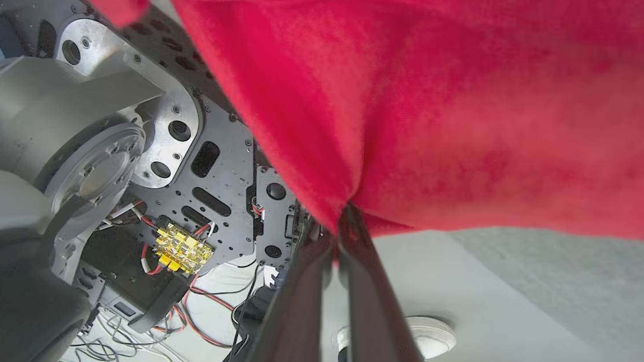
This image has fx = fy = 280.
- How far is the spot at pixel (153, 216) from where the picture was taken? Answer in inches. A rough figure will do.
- 17 inches.
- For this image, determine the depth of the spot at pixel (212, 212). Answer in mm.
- 410 millimeters.
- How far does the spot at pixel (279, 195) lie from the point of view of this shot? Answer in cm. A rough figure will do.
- 35 centimeters.
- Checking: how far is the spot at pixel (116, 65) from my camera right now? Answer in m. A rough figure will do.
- 0.32 meters.
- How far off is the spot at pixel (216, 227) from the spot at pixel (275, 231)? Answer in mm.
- 110 millimeters.
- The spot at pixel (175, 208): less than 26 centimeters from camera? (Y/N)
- N.
